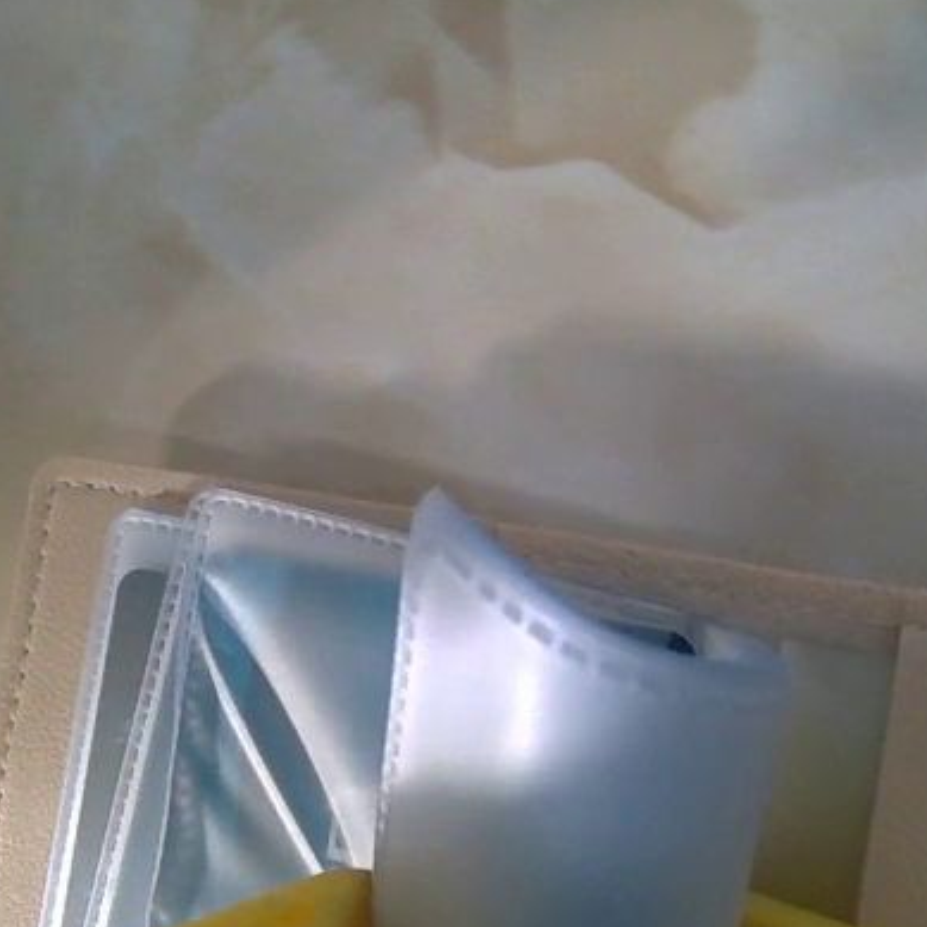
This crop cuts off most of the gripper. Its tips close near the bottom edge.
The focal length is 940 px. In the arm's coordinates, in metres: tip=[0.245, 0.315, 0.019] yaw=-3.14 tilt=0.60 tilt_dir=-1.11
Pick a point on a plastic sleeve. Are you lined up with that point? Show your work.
Plastic sleeve: pixel (580, 794)
Going straight down, the gripper lands at: (512, 921)
Offset right in the picture ≈ 0.014 m
Offset up in the picture ≈ 0.018 m
Picture right, in the arm's axes = (cos(yaw), sin(yaw)) = (cos(-3.14), sin(-3.14)) = (-1.000, -0.002)
Picture up, in the arm's axes = (-sin(yaw), cos(yaw)) = (0.002, -1.000)
Move = offset right × picture right + offset up × picture up = 0.014 × (-1.000, -0.002) + 0.018 × (0.002, -1.000) = (-0.014, -0.018) m
Goal = tip + move = (0.245, 0.315) + (-0.014, -0.018) = (0.231, 0.297) m
Distance to move = √((-0.014)² + (-0.018)²) = 0.023 m
Lined up (within 0.02 m)? 0.023 ≥ 0.02, so no
